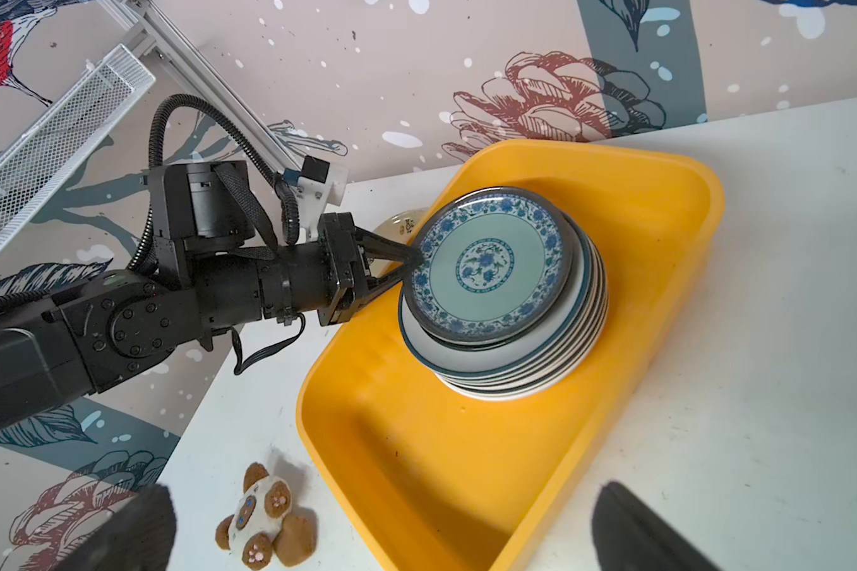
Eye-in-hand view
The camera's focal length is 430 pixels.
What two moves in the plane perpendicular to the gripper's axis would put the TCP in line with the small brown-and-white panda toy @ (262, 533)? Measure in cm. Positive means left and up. [11.3, -31.1]
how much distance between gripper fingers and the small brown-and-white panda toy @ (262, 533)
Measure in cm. 38.2
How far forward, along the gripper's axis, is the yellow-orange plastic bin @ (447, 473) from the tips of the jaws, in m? 0.186
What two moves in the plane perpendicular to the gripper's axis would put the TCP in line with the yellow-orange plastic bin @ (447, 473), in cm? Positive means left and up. [-5.6, -22.8]
